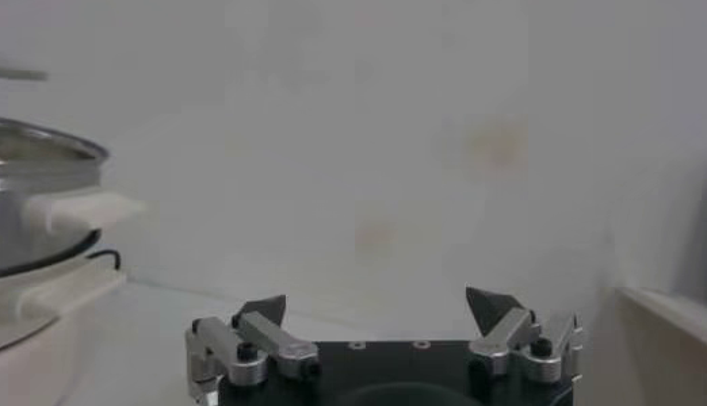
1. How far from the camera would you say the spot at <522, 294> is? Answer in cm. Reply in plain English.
70.4 cm from the camera.
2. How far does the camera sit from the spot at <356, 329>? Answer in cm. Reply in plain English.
That's 70.3 cm.
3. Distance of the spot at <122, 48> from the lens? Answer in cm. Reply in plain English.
64.0 cm, roughly.
